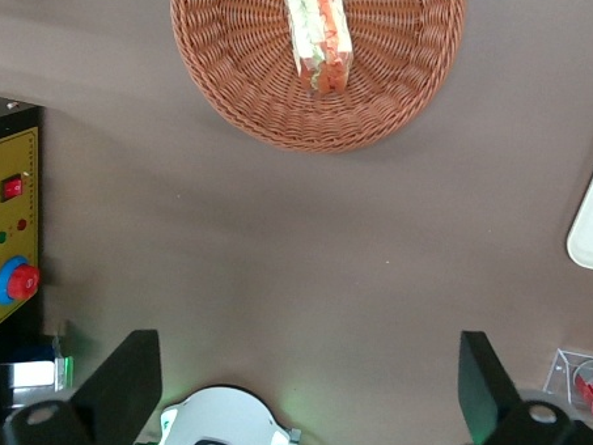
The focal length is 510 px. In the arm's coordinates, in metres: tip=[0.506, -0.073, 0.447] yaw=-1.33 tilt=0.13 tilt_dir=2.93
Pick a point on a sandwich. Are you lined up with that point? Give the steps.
Sandwich: at (318, 17)
Where the gripper would land: (359, 117)
Offset right in the image ~ -0.033 m
Offset up in the image ~ 0.105 m
Image right, in the arm's axes = (cos(yaw), sin(yaw)) = (cos(-1.33), sin(-1.33)) = (0.238, -0.971)
Image up, in the arm's axes = (-sin(yaw), cos(yaw)) = (0.971, 0.238)
Move = offset right * image right + offset up * image up = -0.033 * (0.238, -0.971) + 0.105 * (0.971, 0.238) = (0.094, 0.057) m
Goal = tip + move = (0.506, -0.073) + (0.094, 0.057) = (0.600, -0.016) m
Distance to move = sqrt(0.094**2 + 0.057**2) = 0.110 m
Lined up (within 0.02 m)? 0.110 >= 0.02, so no
